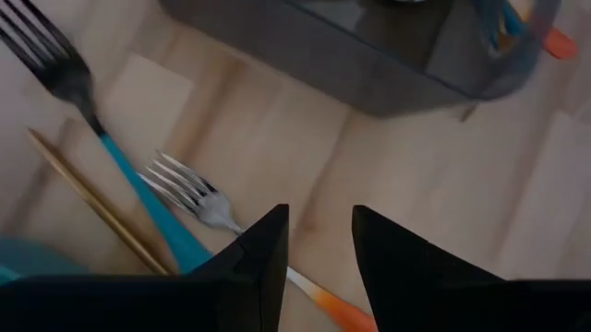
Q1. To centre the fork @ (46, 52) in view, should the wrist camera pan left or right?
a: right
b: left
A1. b

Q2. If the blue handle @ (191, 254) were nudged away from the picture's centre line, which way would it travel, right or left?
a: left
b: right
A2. a

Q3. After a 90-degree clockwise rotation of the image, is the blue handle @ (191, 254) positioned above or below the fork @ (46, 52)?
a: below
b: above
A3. a

